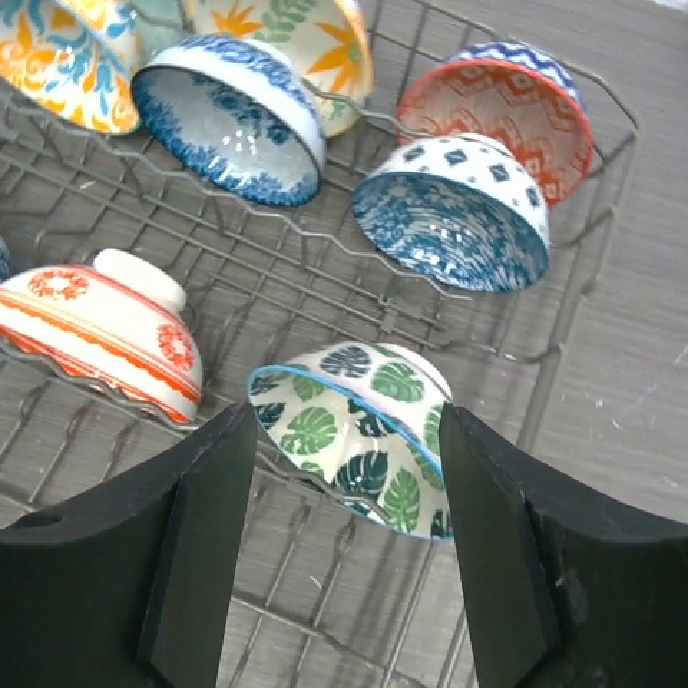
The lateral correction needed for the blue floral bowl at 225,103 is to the left.
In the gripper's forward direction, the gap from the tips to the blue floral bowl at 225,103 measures 268 mm.
